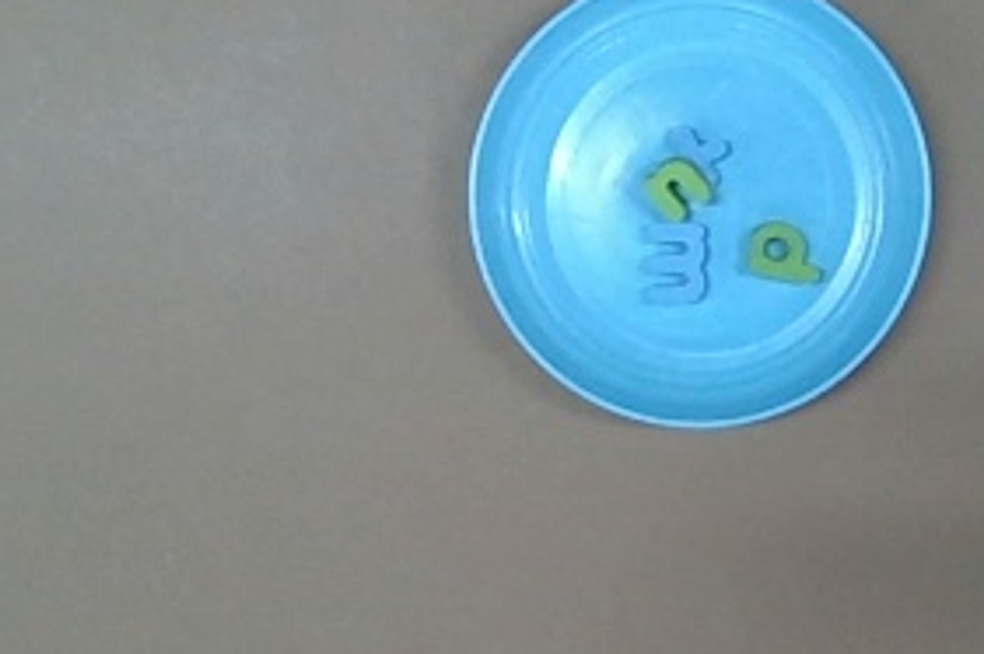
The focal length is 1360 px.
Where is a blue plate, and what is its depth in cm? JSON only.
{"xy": [702, 180], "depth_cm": 60.2}
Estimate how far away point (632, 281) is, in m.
0.608
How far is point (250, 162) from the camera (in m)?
0.611
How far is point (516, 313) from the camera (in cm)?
59.3
